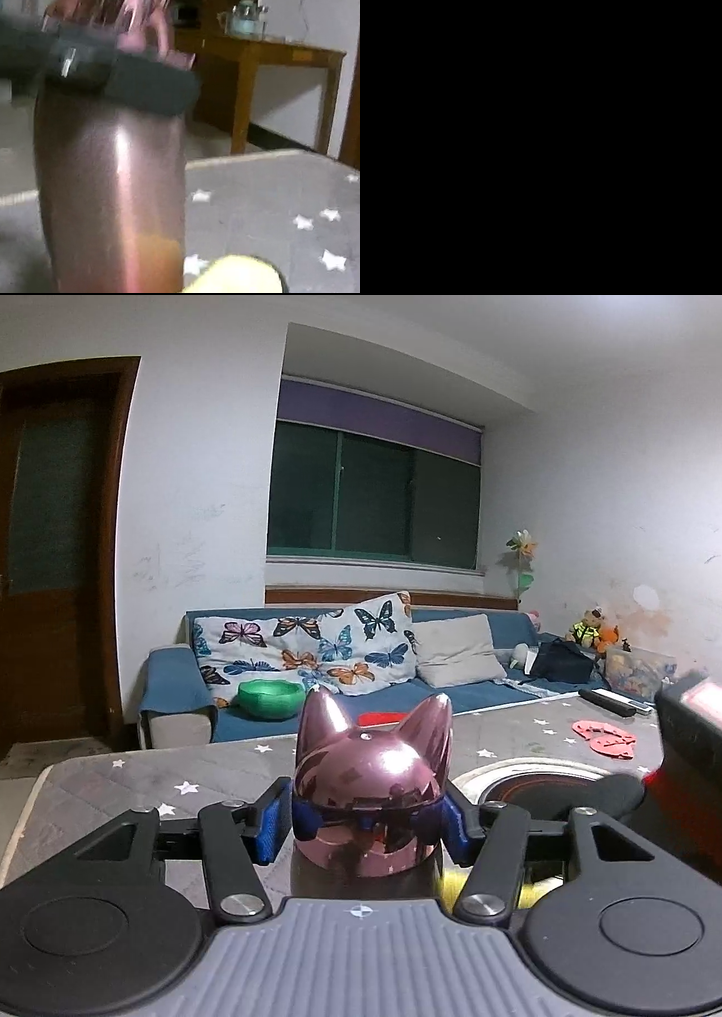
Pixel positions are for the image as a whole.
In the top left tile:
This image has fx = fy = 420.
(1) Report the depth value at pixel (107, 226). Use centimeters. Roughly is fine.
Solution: 13 cm
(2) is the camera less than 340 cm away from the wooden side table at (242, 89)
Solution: Yes
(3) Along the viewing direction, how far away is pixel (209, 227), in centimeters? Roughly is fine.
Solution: 38 cm
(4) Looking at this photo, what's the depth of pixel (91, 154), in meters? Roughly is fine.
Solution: 0.14 m
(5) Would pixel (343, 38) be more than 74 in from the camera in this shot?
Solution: Yes
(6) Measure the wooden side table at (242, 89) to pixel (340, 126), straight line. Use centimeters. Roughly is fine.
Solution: 109 cm
